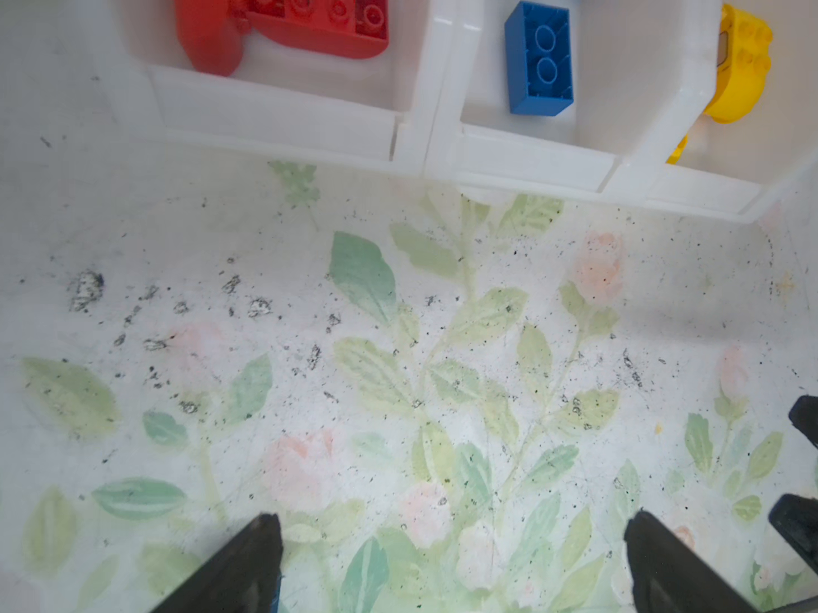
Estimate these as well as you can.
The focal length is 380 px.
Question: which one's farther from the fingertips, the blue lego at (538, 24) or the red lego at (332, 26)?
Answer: the blue lego

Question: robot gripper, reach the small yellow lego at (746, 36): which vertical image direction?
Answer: up

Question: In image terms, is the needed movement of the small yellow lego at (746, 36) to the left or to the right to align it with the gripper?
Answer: left

